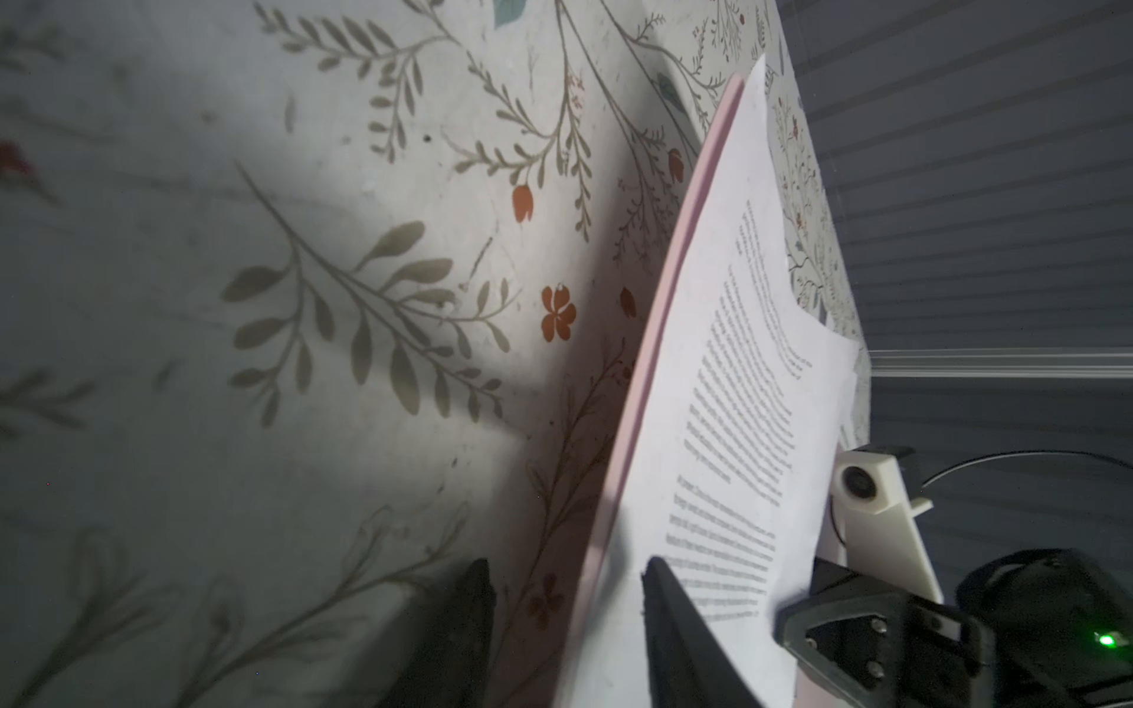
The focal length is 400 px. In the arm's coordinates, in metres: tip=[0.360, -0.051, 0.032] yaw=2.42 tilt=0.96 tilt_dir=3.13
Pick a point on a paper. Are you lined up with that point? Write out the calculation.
Paper: pixel (726, 475)
Spot straight below the gripper: (564, 584)
Offset right in the image: about 0.087 m
Offset up in the image: about 0.012 m
Image right, in the arm's axes = (cos(yaw), sin(yaw)) = (cos(2.42), sin(2.42)) = (-0.751, 0.661)
Image up, in the arm's axes = (-sin(yaw), cos(yaw)) = (-0.661, -0.751)
Move = offset right * image right + offset up * image up = 0.087 * (-0.751, 0.661) + 0.012 * (-0.661, -0.751) = (-0.073, 0.048) m
New position = tip + move = (0.360, -0.051) + (-0.073, 0.048) = (0.287, -0.003) m
Distance to move = sqrt((-0.073)^2 + 0.048^2) = 0.087 m
Lined up (within 0.02 m)? 0.087 >= 0.02, so no
